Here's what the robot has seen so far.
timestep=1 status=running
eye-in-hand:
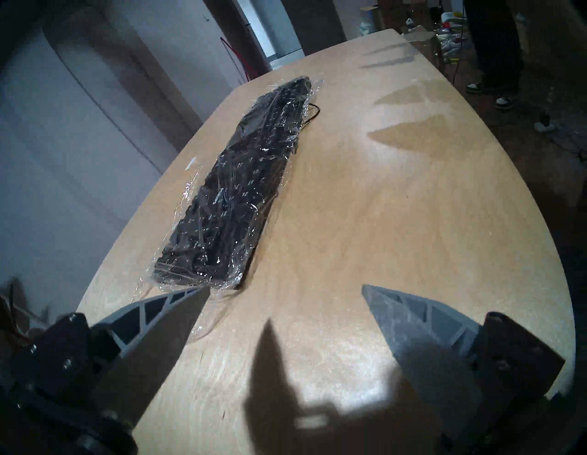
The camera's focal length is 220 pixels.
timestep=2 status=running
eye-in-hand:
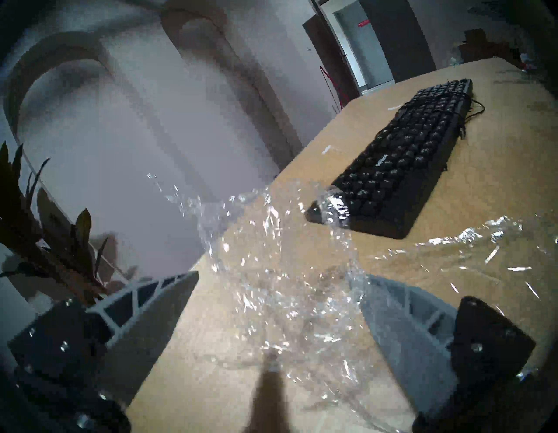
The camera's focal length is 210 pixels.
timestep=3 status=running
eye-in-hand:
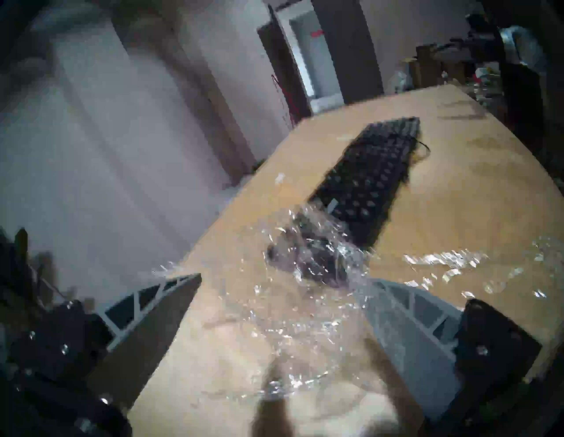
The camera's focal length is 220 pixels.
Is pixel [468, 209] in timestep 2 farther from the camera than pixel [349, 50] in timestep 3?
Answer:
Nope.
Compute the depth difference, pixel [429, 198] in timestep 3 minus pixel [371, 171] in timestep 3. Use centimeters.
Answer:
-6.0cm.
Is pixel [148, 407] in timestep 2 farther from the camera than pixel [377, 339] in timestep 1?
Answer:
Yep.
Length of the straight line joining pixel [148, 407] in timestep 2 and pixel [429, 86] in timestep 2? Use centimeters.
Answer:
88.1cm.
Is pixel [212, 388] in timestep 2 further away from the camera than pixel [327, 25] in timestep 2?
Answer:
Nope.
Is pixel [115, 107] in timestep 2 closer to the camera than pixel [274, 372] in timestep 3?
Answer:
Nope.
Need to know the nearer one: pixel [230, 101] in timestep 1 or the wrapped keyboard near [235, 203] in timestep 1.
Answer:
The wrapped keyboard near [235, 203] in timestep 1.
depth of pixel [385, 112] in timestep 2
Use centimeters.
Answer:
52.1cm.
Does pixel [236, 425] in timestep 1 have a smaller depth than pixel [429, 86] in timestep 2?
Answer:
Yep.
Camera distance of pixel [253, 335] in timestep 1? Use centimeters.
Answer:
16.9cm.
